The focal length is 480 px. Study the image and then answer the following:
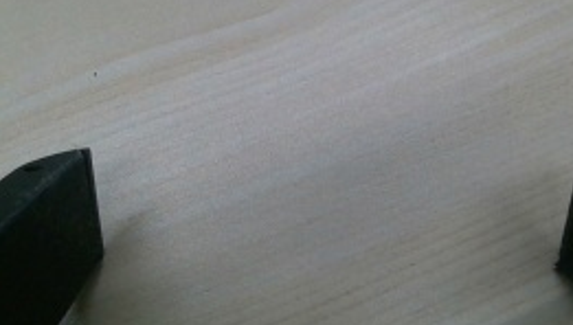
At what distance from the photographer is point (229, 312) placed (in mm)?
96

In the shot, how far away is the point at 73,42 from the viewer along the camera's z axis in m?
0.123

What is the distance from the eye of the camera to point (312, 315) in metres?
0.096

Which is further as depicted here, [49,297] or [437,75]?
[437,75]

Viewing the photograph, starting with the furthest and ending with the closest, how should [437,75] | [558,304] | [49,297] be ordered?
1. [437,75]
2. [558,304]
3. [49,297]

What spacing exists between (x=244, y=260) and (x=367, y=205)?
1.14 inches

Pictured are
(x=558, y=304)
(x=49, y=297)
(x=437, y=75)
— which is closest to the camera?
(x=49, y=297)

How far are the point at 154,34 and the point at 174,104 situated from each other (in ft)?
0.074

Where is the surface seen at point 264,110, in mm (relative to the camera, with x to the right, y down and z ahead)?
(-5, -12, 114)

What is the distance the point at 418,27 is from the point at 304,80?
34 millimetres

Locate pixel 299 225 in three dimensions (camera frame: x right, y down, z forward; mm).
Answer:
(3, 13, 103)

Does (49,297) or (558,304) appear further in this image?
(558,304)

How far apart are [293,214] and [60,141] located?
0.187 ft

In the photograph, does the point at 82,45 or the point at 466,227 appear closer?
the point at 466,227

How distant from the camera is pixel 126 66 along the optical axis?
0.120 metres

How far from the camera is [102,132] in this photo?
11.2 cm

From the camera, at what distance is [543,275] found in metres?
0.098

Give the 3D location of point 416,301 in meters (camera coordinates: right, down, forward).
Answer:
(0.026, 0.028, 0.096)

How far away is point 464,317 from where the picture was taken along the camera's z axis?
95 mm

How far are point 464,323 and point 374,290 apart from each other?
0.060ft

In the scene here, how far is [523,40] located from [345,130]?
5.4 cm

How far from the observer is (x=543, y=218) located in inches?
4.04

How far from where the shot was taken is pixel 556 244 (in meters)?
0.101
